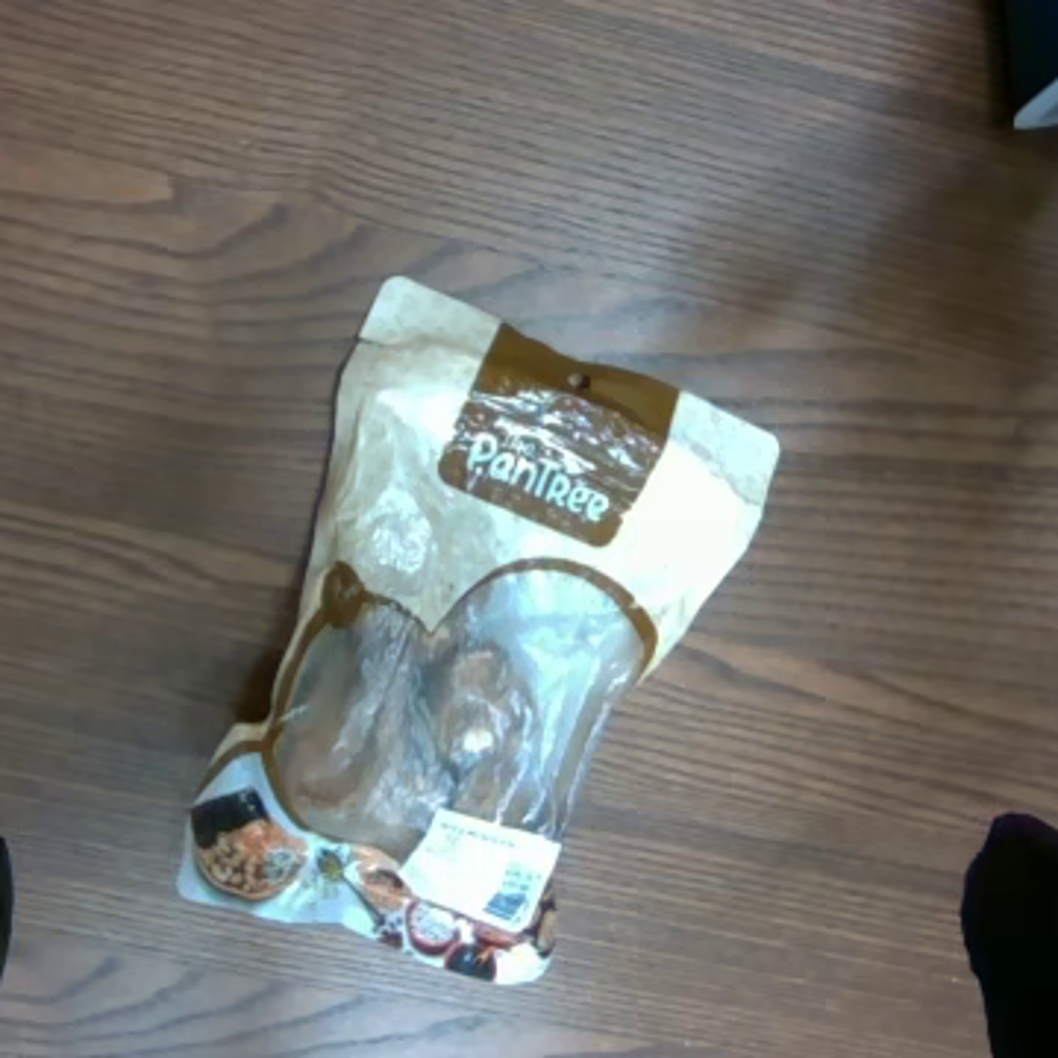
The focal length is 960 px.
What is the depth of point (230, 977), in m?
0.36
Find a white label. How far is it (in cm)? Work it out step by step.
Location: (480, 868)
Endpoints: (420, 844), (541, 891)
Apparent size = √((541 − 420)² + (891 − 844)²) = 130 px
True size ≈ 4.6 cm
Distance from the camera = focal length × true size ÷ apparent size = 960 × 4.6 ÷ 130 = 34.0 cm
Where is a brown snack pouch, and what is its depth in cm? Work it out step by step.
Location: (545, 486)
Endpoints: (355, 931), (585, 364)
Apparent size = √((585 − 355)² + (931 − 364)²) = 612 px
True size ≈ 21.6 cm
Distance from the camera = focal length × true size ÷ apparent size = 960 × 21.6 ÷ 612 = 33.9 cm
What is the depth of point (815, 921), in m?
0.38
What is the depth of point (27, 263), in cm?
33.1
